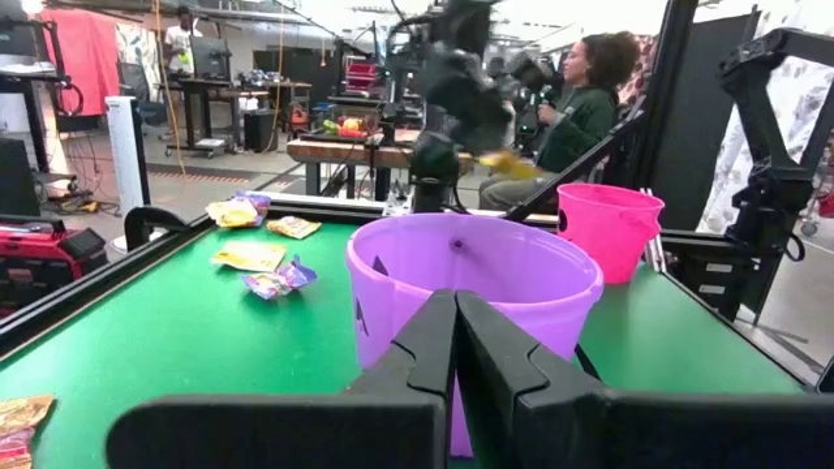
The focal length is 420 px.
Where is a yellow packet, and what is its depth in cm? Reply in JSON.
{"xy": [248, 255], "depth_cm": 60.1}
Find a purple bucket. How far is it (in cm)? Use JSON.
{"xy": [418, 254], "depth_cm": 37.7}
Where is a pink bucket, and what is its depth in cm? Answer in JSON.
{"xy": [609, 214], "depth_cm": 55.0}
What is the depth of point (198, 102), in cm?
460.7
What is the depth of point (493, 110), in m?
0.475
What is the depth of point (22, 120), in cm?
308.9
